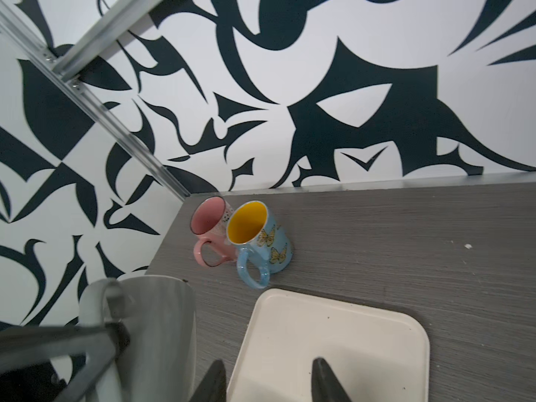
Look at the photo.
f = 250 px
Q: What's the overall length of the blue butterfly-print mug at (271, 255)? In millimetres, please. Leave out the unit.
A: 128
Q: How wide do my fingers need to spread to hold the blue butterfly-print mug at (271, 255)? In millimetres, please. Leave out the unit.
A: 89
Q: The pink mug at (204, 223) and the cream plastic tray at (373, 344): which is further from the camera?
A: pink mug
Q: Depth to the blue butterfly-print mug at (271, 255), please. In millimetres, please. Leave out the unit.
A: 443
